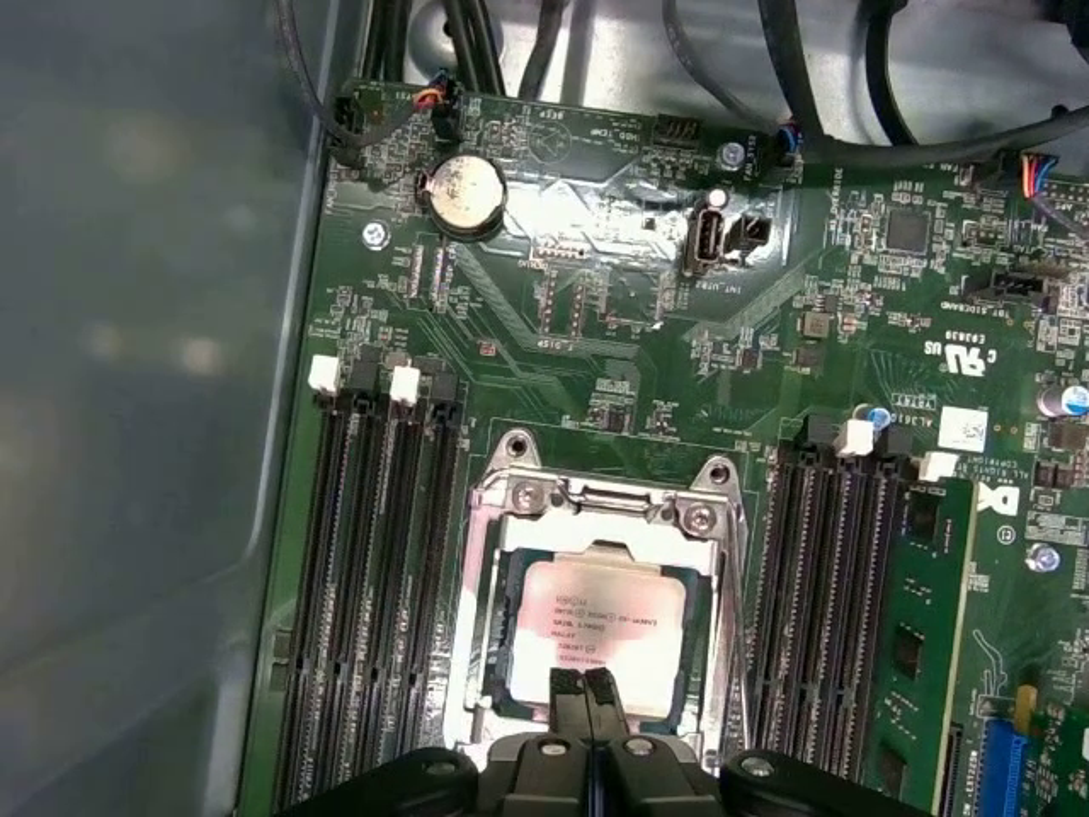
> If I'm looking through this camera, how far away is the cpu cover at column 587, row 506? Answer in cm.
17.9cm
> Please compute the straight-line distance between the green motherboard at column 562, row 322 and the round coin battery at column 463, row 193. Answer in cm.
4.3cm
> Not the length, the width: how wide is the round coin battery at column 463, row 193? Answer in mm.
22mm
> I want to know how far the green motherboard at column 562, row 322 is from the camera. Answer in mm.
186mm
